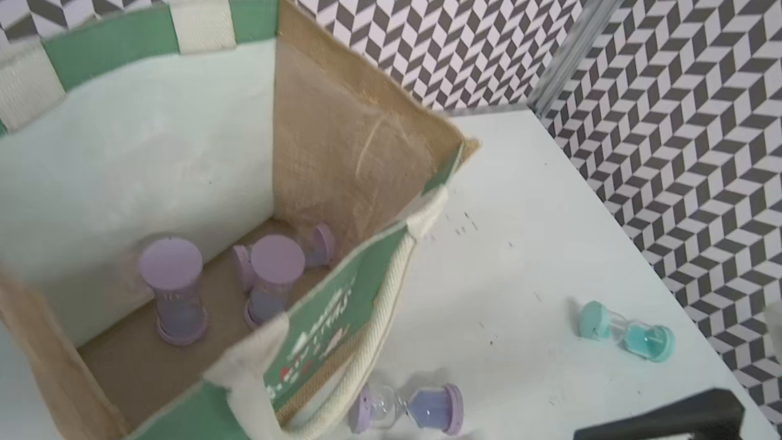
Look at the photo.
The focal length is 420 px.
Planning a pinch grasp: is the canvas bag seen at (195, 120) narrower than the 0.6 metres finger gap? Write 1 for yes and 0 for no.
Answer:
1
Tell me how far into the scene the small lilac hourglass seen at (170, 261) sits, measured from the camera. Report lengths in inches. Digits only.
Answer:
12.7
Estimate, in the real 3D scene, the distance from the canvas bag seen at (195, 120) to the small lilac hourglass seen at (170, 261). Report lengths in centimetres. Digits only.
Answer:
10.4
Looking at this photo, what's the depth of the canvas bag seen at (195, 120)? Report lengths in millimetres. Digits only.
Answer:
328
